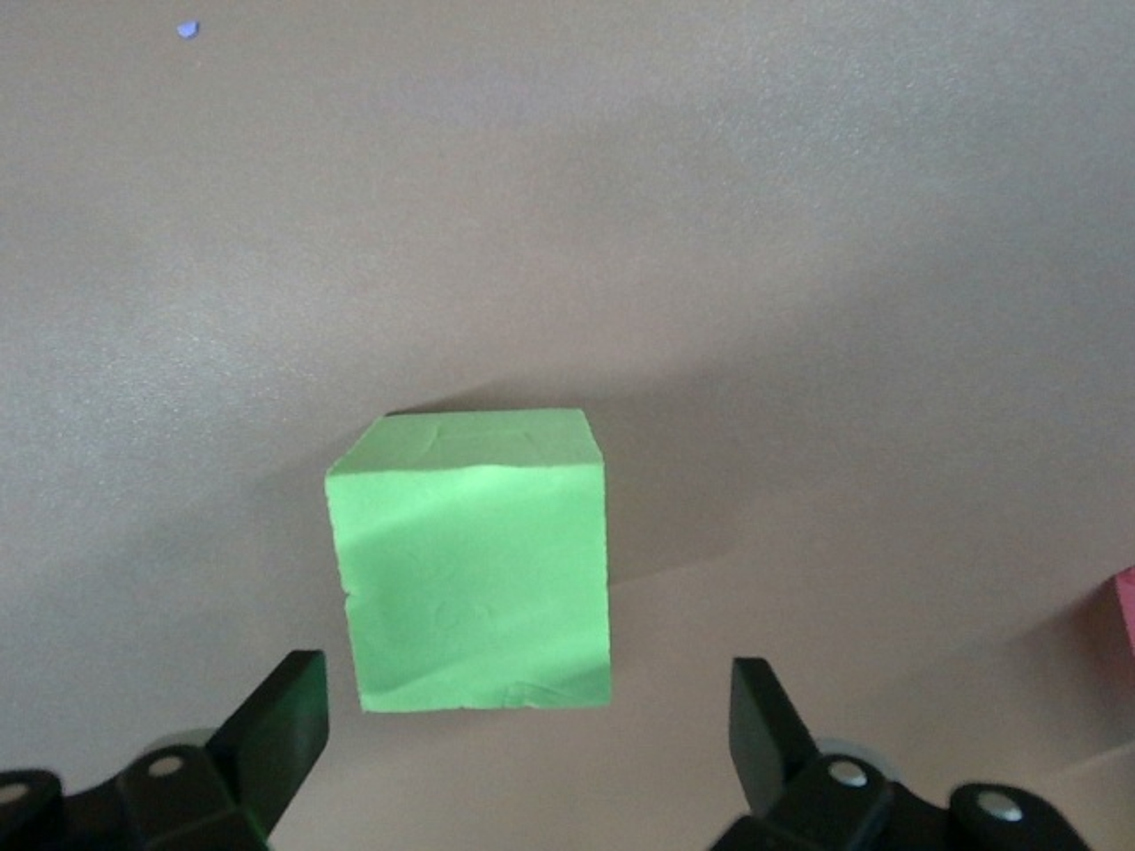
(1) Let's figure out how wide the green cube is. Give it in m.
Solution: 0.059
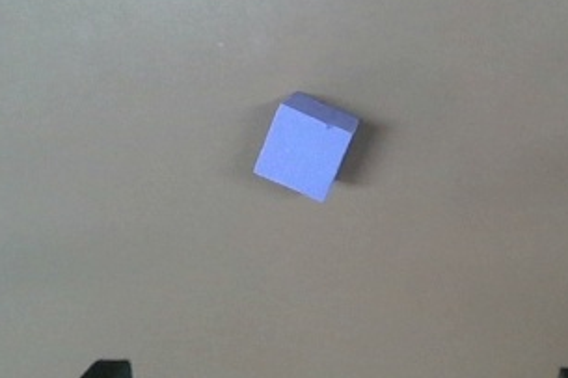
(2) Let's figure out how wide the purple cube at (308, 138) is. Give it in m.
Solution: 0.058
